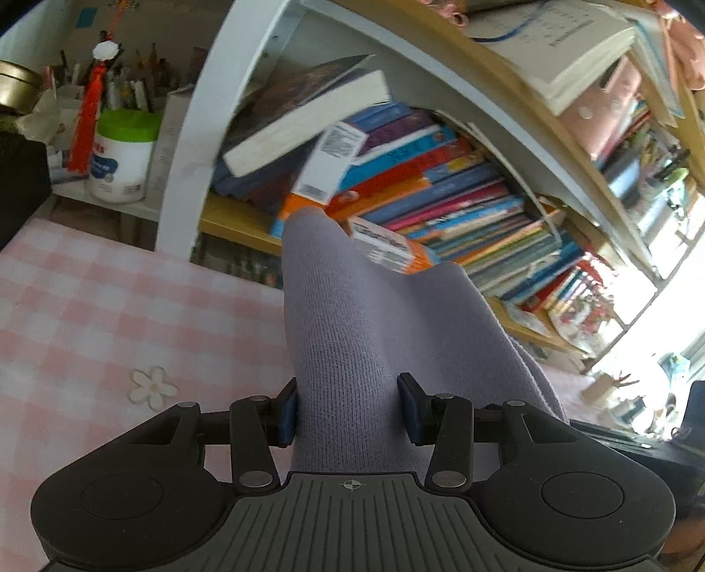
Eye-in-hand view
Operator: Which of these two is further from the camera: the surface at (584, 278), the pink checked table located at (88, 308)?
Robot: surface at (584, 278)
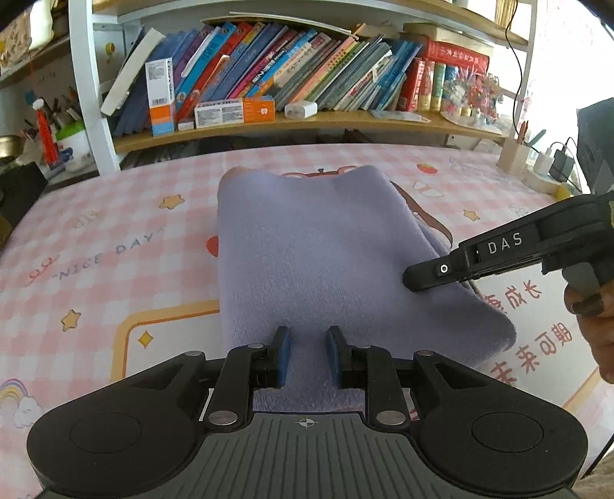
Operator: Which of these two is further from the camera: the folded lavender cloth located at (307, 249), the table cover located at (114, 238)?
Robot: table cover
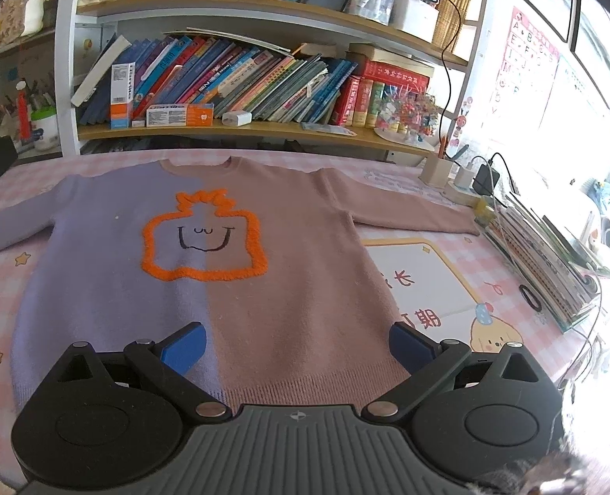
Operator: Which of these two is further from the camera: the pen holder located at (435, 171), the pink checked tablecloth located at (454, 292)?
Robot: pen holder
